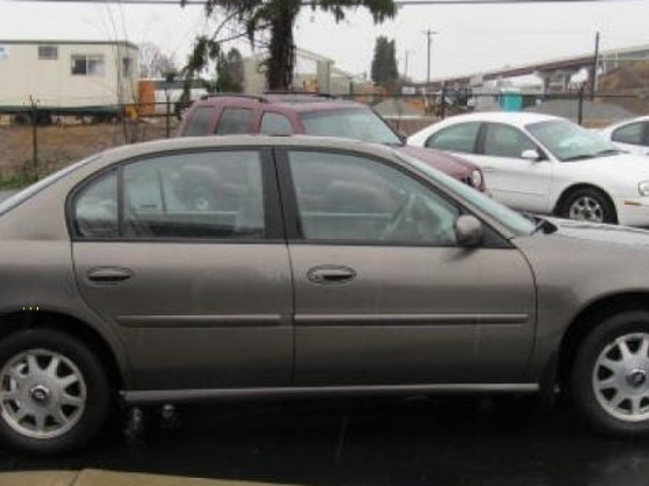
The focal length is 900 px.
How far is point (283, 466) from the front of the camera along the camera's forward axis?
4.27m

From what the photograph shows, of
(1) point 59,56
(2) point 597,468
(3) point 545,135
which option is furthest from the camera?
(1) point 59,56

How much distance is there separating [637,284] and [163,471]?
2449mm

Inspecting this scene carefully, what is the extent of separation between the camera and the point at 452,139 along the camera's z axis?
1203cm

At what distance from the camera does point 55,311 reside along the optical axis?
14.0 ft

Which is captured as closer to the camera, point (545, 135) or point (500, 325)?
point (500, 325)

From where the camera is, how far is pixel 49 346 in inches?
169

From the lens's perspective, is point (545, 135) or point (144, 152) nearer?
point (144, 152)

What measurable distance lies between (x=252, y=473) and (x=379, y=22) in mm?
23518

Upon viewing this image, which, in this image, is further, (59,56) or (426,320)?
(59,56)

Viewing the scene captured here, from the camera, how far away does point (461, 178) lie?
9460mm

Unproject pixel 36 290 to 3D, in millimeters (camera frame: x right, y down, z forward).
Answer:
(-1370, 224, 4234)

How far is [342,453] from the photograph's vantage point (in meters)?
4.42

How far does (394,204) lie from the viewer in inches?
178

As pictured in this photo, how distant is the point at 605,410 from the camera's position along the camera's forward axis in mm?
4519

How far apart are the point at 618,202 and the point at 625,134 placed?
3.13 m

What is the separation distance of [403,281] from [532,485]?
1.09 meters

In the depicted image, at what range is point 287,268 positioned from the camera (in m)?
4.29

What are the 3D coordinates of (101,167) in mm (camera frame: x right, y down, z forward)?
(-1120, -381, 4485)

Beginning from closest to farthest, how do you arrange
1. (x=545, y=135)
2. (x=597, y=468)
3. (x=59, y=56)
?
(x=597, y=468), (x=545, y=135), (x=59, y=56)

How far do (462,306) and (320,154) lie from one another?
103cm

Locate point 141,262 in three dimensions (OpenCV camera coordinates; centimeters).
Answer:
(-88, 9, 427)

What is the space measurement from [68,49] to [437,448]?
34.4 m
